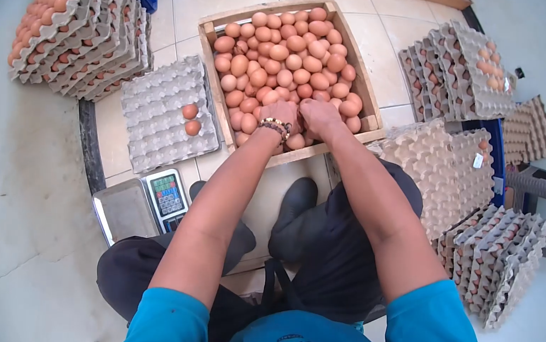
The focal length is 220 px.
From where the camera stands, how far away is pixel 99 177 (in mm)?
606

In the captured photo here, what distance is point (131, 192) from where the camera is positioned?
54.8 cm

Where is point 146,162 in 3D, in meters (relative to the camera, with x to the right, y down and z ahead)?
(-0.391, -0.027, 0.596)

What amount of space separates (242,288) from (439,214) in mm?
579

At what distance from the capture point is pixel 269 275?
1.625ft

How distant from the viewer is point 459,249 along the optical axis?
19.34 inches

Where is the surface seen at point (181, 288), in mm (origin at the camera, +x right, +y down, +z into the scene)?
(-89, 113, 175)

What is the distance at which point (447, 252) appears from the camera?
1.813 ft

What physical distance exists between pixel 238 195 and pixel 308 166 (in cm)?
42.3

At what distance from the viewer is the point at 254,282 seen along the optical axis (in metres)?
0.558

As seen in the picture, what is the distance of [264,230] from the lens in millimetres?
706

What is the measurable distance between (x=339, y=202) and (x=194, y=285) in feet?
0.885

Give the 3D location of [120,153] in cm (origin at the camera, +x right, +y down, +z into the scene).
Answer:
(-55.5, -6.5, 64.7)

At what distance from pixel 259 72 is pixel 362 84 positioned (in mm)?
268

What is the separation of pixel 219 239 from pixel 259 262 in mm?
460

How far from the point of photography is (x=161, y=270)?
189 mm

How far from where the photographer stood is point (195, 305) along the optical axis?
0.170 meters
